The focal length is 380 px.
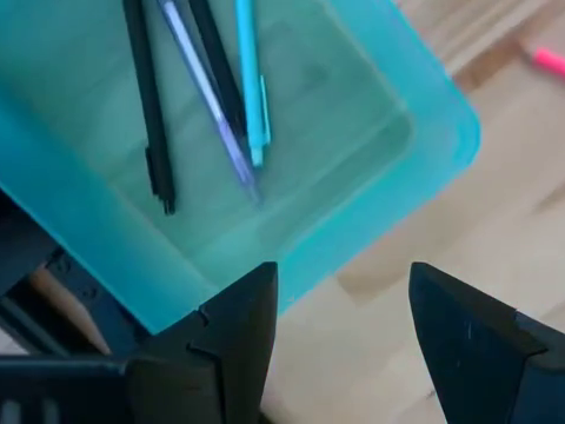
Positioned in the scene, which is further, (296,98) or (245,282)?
(296,98)

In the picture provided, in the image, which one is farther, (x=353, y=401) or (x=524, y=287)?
(x=353, y=401)

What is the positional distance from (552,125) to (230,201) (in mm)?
211

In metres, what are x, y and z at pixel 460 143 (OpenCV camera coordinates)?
(0.087, -0.034, 0.180)

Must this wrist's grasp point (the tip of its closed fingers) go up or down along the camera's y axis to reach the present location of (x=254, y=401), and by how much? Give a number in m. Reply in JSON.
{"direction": "down", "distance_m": 0.020}

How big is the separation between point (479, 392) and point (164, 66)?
228mm

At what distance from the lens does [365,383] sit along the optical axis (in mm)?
274

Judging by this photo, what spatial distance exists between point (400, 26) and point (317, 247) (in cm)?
14.1

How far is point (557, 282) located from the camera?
25.0 cm

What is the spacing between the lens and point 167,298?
23.7 centimetres

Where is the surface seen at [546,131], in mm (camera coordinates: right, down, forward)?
(169, -52, 228)

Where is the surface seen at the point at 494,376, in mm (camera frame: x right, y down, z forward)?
(38, 29, 64)

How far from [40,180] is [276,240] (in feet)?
0.440

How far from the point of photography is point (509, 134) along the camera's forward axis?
0.754 feet

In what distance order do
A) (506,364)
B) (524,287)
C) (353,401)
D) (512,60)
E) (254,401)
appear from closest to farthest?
(506,364)
(254,401)
(512,60)
(524,287)
(353,401)

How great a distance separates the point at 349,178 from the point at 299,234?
4.9 centimetres

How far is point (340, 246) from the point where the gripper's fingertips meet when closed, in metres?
0.096

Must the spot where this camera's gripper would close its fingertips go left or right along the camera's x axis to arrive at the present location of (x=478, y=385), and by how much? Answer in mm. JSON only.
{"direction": "right", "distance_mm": 18}

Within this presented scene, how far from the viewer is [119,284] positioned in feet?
0.662

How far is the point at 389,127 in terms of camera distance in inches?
9.17

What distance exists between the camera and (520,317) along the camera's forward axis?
0.070 meters

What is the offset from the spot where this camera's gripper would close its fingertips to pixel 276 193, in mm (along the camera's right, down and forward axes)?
(-23, -32, 137)

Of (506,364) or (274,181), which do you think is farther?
(274,181)

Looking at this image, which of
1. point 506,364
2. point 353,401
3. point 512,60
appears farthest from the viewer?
point 353,401

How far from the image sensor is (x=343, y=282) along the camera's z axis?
0.257 m

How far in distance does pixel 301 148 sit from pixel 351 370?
163 mm

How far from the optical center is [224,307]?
77 millimetres
